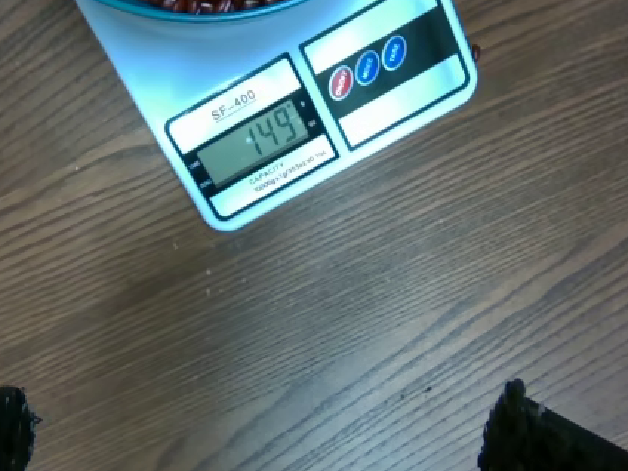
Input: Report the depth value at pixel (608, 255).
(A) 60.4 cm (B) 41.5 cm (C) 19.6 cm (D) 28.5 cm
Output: (D)
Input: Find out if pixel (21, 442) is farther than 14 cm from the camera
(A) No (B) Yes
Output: (A)
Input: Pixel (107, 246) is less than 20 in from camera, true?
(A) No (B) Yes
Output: (B)
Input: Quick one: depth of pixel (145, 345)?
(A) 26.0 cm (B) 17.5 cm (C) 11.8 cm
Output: (A)
